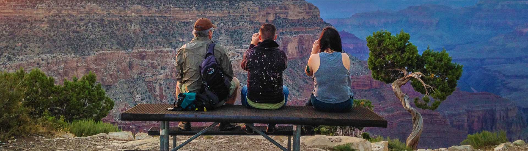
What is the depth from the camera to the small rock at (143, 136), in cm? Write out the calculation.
Edges: (134, 137), (152, 136)
Physical size across the view ≈ 32.1 cm
Size in pixels = sqrt((152 - 134)^2 + (137 - 136)^2) = 18 px
Focal length ≈ 510 px
Distance = focal length * physical size / size in pixels = 510 * 32.1 / 18 = 909.5 cm
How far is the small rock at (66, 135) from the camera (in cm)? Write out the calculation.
Edges: (56, 134), (73, 135)
Physical size across the view ≈ 29.8 cm
Size in pixels = sqrt((73 - 56)^2 + (135 - 134)^2) = 17 px
Distance = focal length * physical size / size in pixels = 510 * 29.8 / 17 = 894.0 cm
